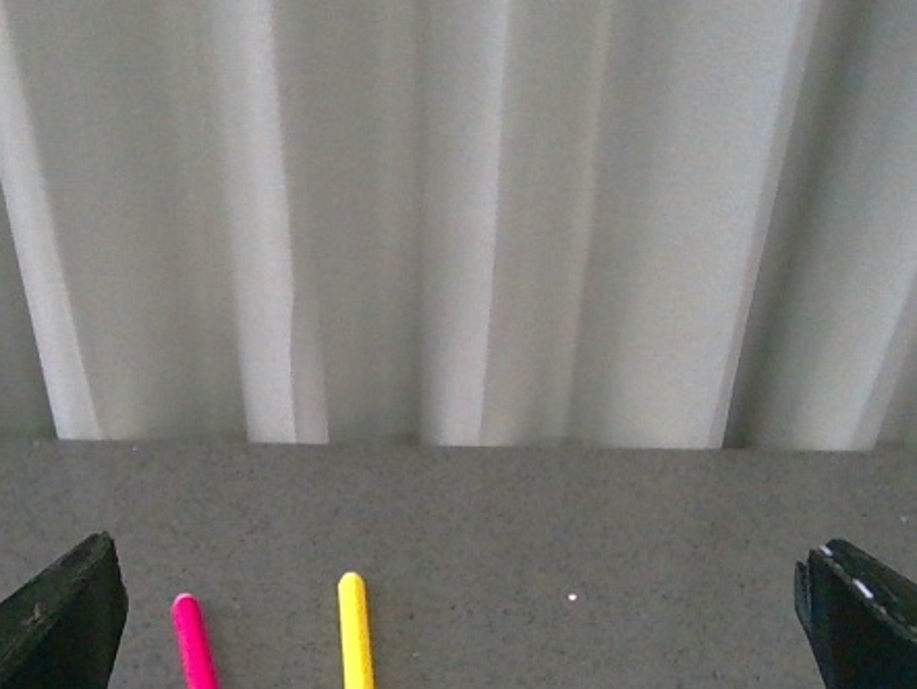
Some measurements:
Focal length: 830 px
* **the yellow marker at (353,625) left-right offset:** 2.4 centimetres to the left
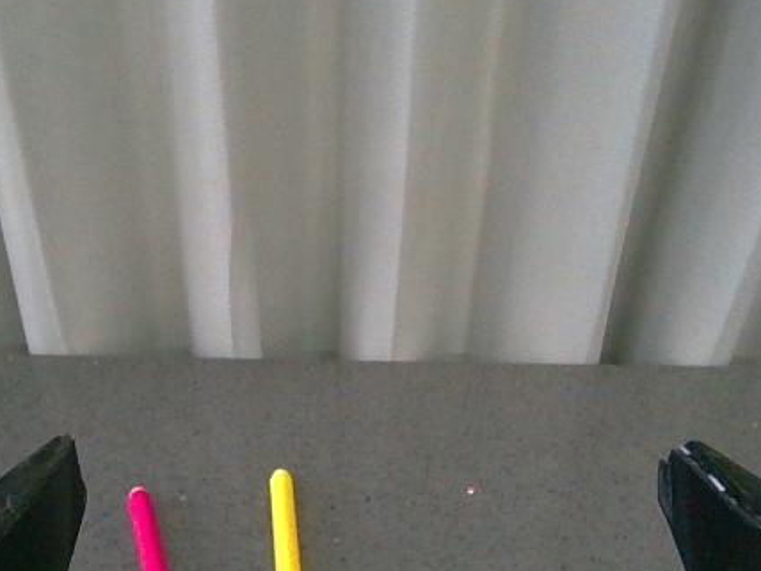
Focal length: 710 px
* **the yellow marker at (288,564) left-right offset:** 1.7 centimetres to the left
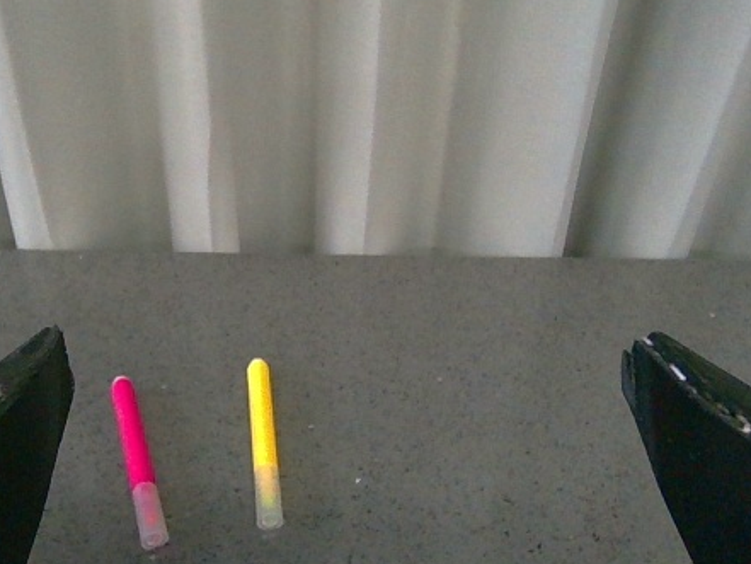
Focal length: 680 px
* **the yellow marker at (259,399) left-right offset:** 2.4 centimetres to the left
